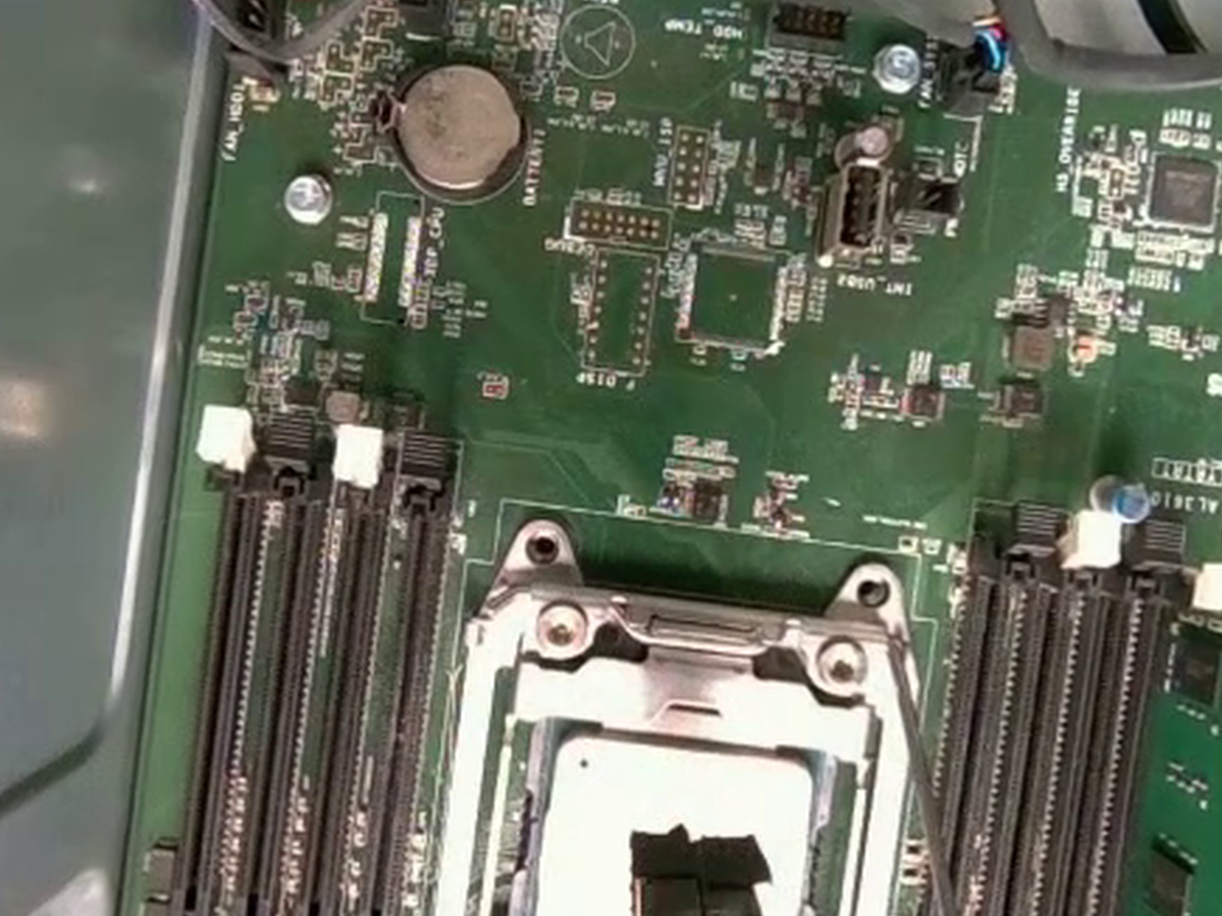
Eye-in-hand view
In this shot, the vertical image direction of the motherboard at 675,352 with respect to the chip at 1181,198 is down.
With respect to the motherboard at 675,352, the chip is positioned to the right in the frame.
